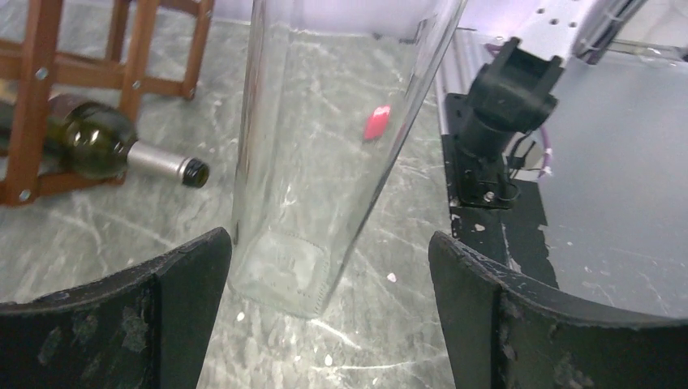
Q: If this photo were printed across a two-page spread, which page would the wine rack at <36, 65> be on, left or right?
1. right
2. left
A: 2. left
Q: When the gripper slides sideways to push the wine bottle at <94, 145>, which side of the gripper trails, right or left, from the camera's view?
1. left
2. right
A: 2. right
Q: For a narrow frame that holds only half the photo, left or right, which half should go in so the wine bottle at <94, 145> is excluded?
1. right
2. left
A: 1. right
